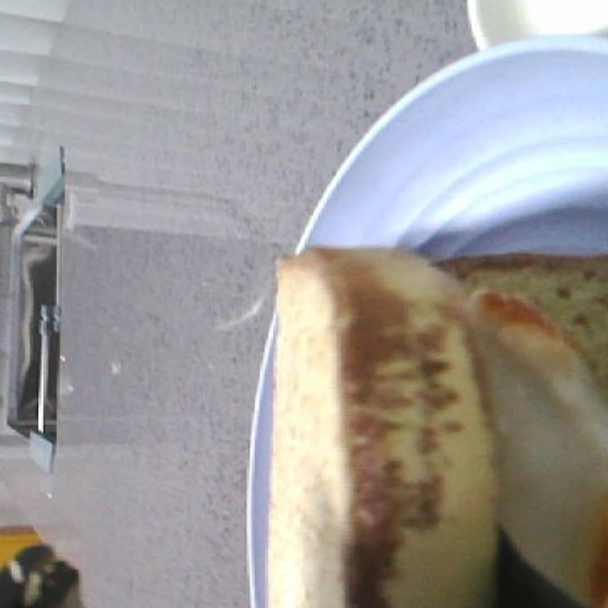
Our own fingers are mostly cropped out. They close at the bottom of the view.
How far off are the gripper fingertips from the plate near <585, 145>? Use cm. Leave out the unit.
11.8
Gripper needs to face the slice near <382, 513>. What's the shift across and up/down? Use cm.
right by 1.4, up by 2.1
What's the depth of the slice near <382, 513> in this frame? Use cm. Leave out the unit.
9.7
